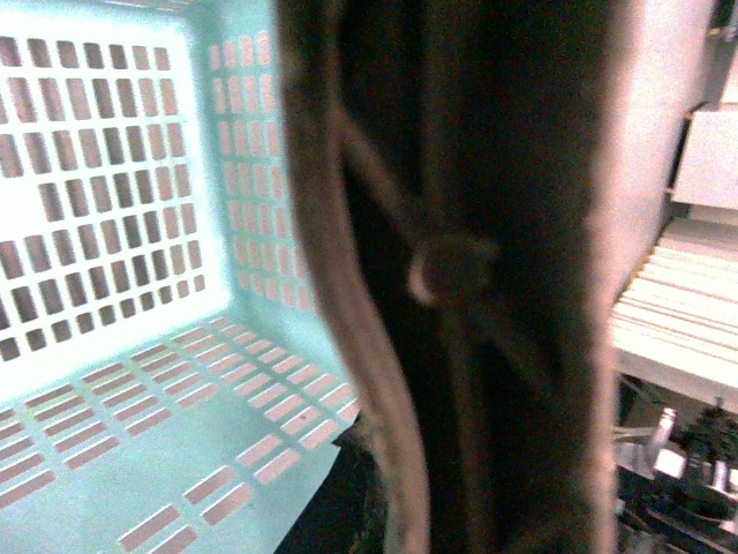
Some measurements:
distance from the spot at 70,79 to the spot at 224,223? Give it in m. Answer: Approximately 0.120 m.
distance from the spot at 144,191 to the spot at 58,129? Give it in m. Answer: Approximately 0.056 m.
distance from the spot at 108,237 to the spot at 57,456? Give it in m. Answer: Approximately 0.128 m.
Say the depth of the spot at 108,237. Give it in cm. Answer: Roughly 28.4 cm from the viewpoint.
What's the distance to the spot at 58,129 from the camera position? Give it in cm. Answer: Somewhere near 25.2 cm.
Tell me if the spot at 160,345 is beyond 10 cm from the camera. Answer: yes
